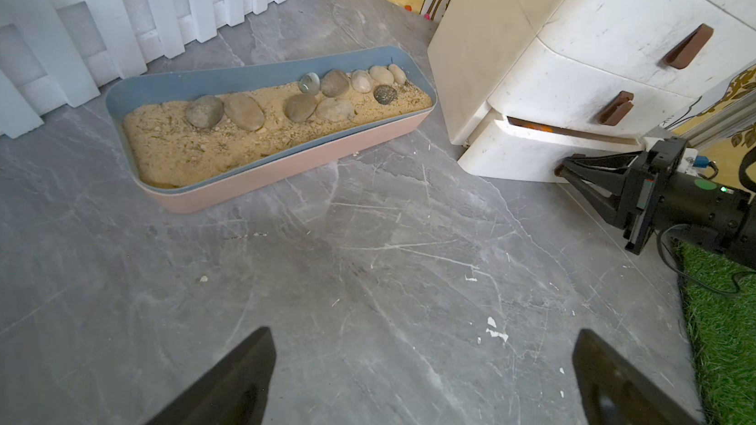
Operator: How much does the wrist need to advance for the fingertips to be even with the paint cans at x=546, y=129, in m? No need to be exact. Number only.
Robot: 0.27
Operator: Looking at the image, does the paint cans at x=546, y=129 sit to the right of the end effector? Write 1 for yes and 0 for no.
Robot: 1
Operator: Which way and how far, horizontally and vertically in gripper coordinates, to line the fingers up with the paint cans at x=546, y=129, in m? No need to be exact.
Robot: 0.15 right, then 0.03 down
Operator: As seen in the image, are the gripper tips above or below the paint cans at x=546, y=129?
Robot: below
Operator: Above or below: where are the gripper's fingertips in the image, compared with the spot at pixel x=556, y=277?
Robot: below
